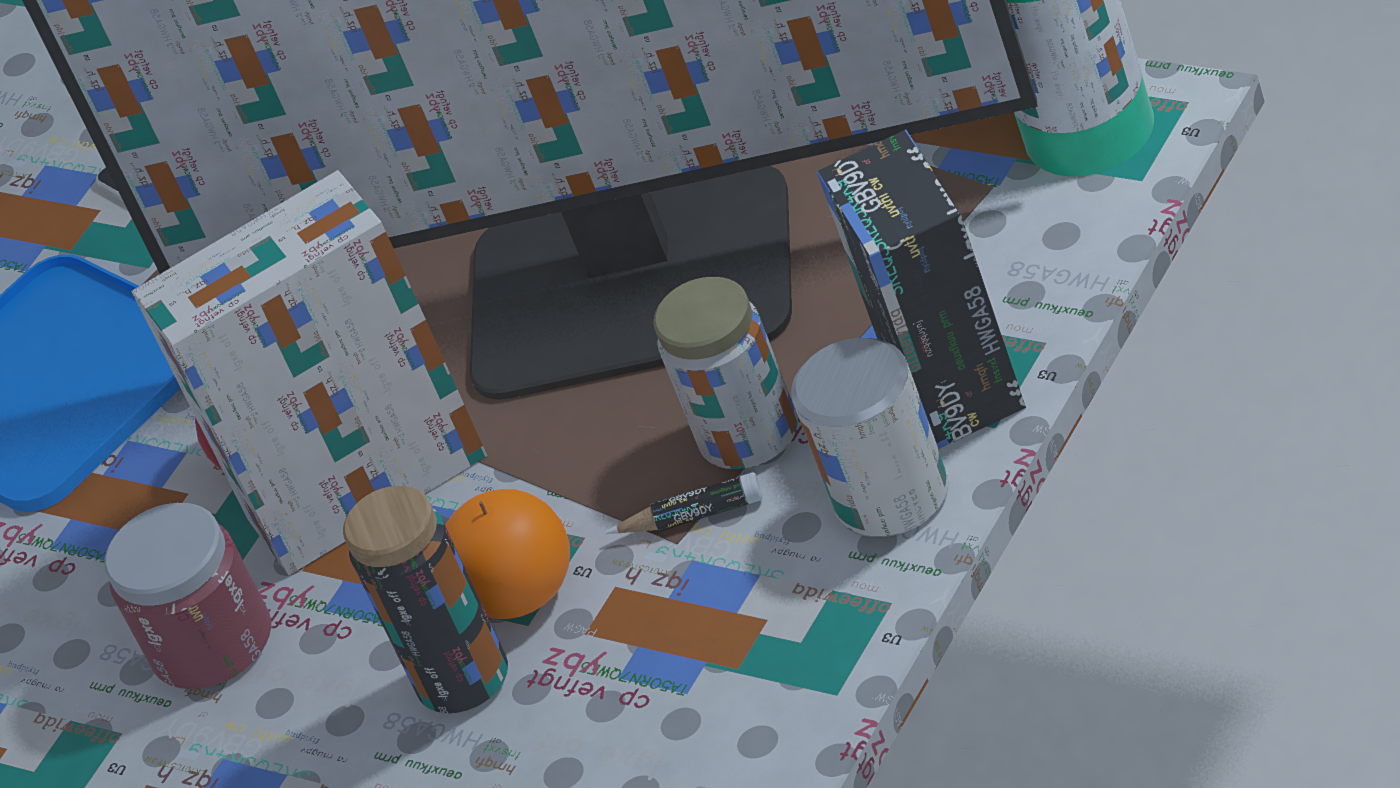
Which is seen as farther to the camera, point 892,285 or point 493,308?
point 493,308

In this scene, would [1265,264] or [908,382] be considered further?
[1265,264]

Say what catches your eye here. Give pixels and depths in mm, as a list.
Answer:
- marker (693, 505): 3035 mm
- box (310, 367): 3032 mm

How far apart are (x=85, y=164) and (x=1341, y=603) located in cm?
101.8

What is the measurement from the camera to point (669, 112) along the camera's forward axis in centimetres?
310.6

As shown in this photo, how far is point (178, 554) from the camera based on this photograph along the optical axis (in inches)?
118.85

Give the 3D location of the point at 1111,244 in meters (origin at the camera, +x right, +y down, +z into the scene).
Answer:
(0.267, -0.097, 3.118)

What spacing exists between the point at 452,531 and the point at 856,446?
0.265 metres

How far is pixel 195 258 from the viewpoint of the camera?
3.022 metres

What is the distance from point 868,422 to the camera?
291.8 centimetres

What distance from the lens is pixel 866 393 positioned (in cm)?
292.6

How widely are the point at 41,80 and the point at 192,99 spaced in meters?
0.498

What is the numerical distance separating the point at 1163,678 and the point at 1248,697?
73mm

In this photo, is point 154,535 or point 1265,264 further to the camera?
point 1265,264

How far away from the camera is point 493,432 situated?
10.360ft

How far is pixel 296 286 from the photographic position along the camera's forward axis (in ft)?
9.817

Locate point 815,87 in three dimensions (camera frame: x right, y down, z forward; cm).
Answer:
(7.4, -19.7, 309.2)

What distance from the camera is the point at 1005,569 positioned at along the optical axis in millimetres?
3827
